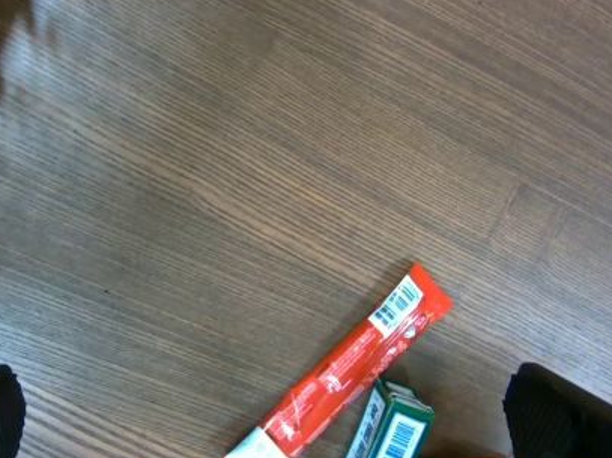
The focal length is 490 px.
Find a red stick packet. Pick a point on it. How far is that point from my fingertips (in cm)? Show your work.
Where the fingertips would meet: at (262, 391), depth ≈ 9.5 cm
Red stick packet: at (418, 302), depth ≈ 27.1 cm
Ahead = object depth - fingertip depth = 27.1 - 9.5 = 17.6 cm
Right of the fingertips ≈ 8.5 cm
Down from the fingertips ≈ 1.3 cm
Total distance = sqrt(ahead^2 + right^2 + down^2) = sqrt(17.6^2 + 8.5^2 + 1.3^2) = 19.6 cm
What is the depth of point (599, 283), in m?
0.295
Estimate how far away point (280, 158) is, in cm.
26.0
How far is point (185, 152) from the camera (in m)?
0.252
